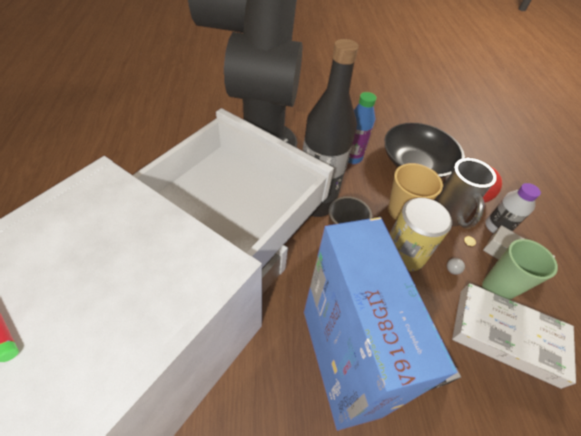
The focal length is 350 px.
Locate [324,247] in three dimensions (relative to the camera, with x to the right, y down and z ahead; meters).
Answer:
(0.036, 0.031, 0.375)

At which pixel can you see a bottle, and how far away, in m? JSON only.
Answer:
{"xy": [333, 122], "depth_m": 0.495}

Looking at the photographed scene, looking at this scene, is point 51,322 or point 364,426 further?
point 364,426

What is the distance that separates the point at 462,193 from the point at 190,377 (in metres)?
0.50

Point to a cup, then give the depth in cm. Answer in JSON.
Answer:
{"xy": [513, 276], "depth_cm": 51.1}

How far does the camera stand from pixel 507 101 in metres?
0.94

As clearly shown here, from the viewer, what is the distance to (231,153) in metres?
0.59

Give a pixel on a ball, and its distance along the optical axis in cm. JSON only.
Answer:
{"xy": [456, 266], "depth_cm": 57.8}

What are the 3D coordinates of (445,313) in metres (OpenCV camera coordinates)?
(0.243, 0.150, 0.551)

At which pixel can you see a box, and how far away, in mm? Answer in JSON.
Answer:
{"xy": [516, 335], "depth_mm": 505}

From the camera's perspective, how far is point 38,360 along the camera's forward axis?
30.3cm

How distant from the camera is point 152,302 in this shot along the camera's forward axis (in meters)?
0.34

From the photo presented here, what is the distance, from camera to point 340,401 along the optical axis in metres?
0.40

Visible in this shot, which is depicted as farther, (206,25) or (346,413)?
(206,25)

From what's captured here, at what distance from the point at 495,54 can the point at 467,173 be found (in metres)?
0.71

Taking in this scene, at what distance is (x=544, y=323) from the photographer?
519mm

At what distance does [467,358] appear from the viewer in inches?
20.12

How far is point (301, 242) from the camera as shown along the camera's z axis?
61.6cm

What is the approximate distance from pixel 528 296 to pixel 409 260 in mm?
212

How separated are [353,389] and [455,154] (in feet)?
1.89

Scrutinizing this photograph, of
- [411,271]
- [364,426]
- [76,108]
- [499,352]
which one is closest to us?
[364,426]
